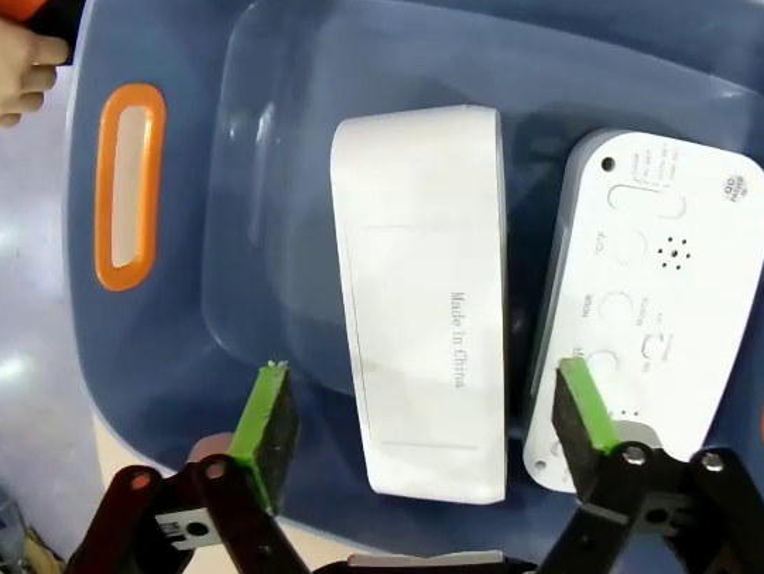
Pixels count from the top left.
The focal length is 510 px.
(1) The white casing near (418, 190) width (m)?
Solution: About 0.047 m.
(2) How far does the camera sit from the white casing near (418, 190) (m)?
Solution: I'd estimate 0.139 m.
